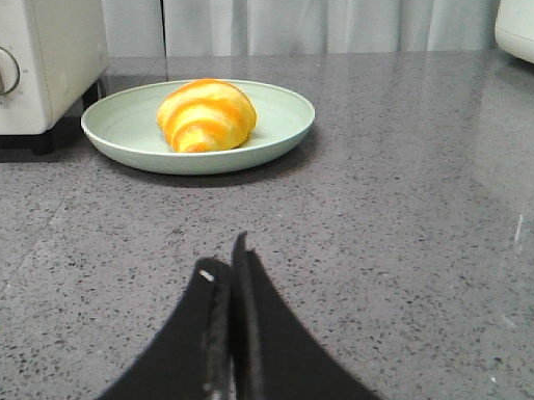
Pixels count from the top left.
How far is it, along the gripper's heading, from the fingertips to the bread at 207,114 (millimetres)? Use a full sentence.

Only counting the approach direction, the bread at 207,114 is forward of the fingertip plane by 280 millimetres.

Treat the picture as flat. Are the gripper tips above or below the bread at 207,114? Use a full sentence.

The gripper tips appear below the bread at 207,114 in the picture.

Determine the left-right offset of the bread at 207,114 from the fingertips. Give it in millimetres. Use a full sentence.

The side-to-side move that centers the gripper on the bread at 207,114 is 14 millimetres to the left.

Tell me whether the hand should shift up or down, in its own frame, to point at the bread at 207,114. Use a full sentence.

To aim directly at the bread at 207,114, the end effector must shift, in its own frame, down.

